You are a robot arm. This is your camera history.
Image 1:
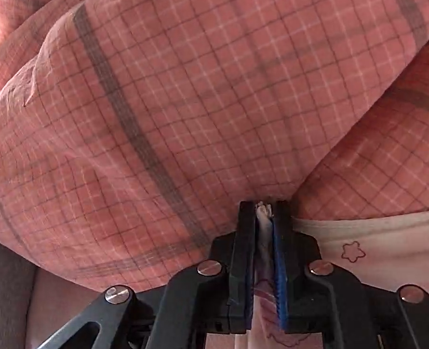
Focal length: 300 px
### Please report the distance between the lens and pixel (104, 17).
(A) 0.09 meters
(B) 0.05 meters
A

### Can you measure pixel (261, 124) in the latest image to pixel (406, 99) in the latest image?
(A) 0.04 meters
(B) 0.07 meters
B

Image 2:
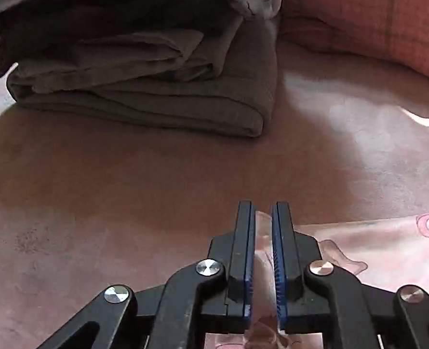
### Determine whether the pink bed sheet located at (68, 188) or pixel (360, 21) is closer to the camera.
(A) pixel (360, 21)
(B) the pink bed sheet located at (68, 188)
B

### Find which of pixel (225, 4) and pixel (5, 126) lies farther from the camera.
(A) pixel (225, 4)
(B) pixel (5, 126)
B

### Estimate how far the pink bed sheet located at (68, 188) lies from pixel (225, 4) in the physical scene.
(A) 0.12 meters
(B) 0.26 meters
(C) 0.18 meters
C

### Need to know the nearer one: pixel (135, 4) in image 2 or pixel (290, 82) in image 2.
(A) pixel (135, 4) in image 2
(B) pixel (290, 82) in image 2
A

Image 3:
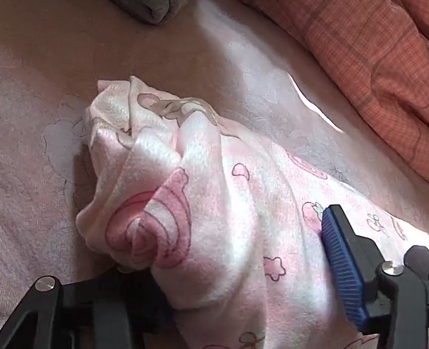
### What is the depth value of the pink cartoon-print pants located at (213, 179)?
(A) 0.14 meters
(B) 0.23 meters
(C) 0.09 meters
C

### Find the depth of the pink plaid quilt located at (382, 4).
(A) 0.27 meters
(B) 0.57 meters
A

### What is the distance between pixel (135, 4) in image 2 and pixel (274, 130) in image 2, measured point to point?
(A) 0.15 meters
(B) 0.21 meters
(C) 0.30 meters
A

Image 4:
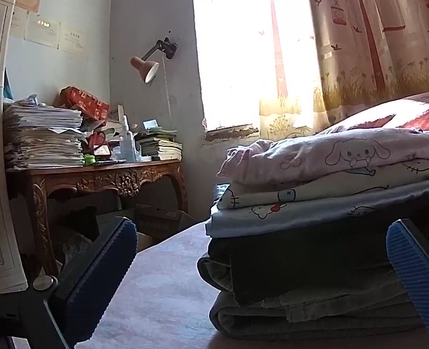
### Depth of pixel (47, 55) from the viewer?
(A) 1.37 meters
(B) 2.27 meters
A

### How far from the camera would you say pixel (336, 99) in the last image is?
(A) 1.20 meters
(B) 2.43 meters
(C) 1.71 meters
A

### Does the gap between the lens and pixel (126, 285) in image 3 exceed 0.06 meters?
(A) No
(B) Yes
B

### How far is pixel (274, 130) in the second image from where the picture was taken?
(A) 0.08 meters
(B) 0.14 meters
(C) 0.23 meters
C

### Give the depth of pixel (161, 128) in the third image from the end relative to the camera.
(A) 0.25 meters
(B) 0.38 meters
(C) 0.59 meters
A

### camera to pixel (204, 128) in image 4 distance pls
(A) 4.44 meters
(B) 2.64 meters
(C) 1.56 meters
C

